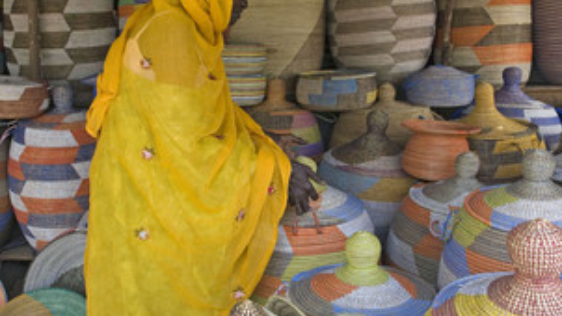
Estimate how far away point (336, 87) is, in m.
2.085
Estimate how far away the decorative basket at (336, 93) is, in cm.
215.2
